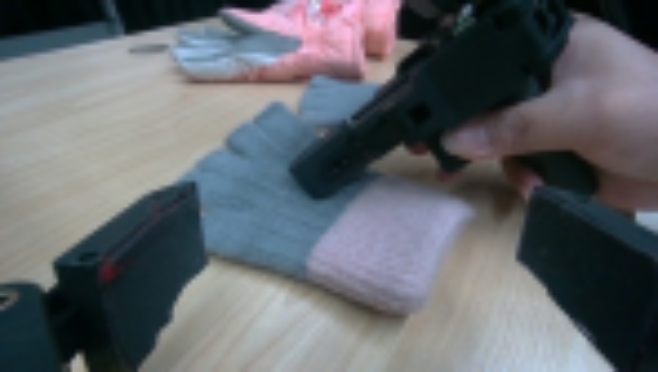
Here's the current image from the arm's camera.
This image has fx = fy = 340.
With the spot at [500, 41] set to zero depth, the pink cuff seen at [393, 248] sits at 1.0 inches.
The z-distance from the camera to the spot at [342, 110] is 10.9 inches.
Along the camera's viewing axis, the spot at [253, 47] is 13.1 inches out.
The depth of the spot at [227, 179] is 7.9 inches.
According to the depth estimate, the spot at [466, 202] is 7.9 inches from the camera.
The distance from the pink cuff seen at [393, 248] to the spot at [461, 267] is 1.6 inches.
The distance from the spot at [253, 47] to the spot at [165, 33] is 9.9 inches.
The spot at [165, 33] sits 19.6 inches from the camera.
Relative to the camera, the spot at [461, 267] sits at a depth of 6.4 inches.
